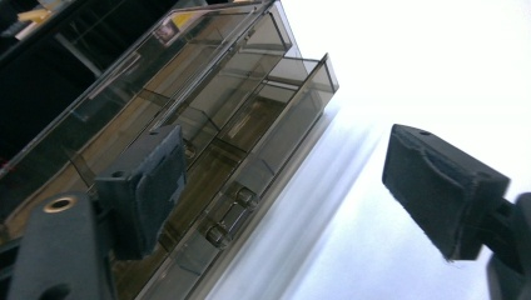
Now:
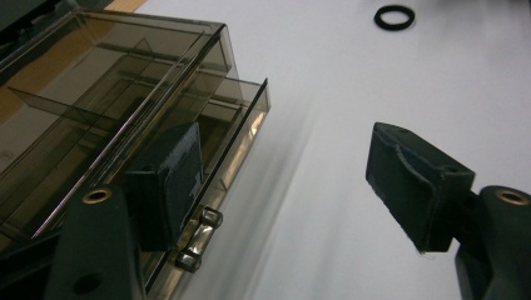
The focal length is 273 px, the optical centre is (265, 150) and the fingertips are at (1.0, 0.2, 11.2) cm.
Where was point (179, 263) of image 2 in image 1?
[209, 236]
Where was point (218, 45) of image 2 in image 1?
[271, 23]
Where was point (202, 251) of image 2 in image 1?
[231, 230]
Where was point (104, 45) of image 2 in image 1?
[194, 40]
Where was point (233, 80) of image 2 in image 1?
[295, 59]
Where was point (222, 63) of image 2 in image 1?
[279, 41]
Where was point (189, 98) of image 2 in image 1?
[252, 81]
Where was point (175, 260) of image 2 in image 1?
[207, 233]
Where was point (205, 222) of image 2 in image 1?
[239, 201]
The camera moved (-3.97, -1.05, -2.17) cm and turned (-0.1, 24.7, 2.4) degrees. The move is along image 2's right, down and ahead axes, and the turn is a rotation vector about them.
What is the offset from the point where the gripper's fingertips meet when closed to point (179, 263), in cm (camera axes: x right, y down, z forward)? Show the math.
Same point in image 1: (209, 236)
Lens distortion: small
With the camera's turn undone = (209, 236) rotated by (0.1, -24.7, -2.4) degrees = (70, 259)
Disparity in x = 70 − 179 = -109 px
Pixels from centre = 70 − 265 = -195 px
Depth = (focal length × move right − pixels from centre × move ahead) ÷ disparity = (273 × (-3.97) − (-195) × (-2.17)) ÷ (-109) = (-1083.81 − 423.15) ÷ (-109) = -1506.96 ÷ (-109) = 13.8 cm
Right of the camera = (x − centre x) × depth ÷ focal length = (179 − 265) × 13.8 ÷ 273 = -4.3 cm
Down from the camera = (y − centre y) × depth ÷ focal length = (263 − 150) × 13.8 ÷ 273 = 5.7 cm
Offset = (right, down, depth) − fingertips = (-4.3, 5.7, 13.8) − (1.0, 0.2, 11.2) = (-5.3, 5.5, 2.6) cm
Between the fingers? no
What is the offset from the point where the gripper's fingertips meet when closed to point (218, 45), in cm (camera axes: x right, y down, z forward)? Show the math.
Same point in image 1: (271, 23)
Lens distortion: small
With the camera's turn undone = (271, 23) rotated by (0.1, -24.7, -2.4) degrees = (140, 13)
Disparity in x = 140 − 218 = -78 px
Pixels from centre = 140 − 265 = -125 px
Depth = (focal length × move right − pixels from centre × move ahead) ÷ disparity = (273 × (-3.97) − (-125) × (-2.17)) ÷ (-78) = (-1083.81 − 271.25) ÷ (-78) = -1355.06 ÷ (-78) = 17.4 cm
Right of the camera = (x − centre x) × depth ÷ focal length = (218 − 265) × 17.4 ÷ 273 = -3.0 cm
Down from the camera = (y − centre y) × depth ÷ focal length = (45 − 150) × 17.4 ÷ 273 = -6.7 cm
Offset = (right, down, depth) − fingertips = (-3.0, -6.7, 17.4) − (1.0, 0.2, 11.2) = (-4.0, -6.9, 6.2) cm
Between the fingers? no
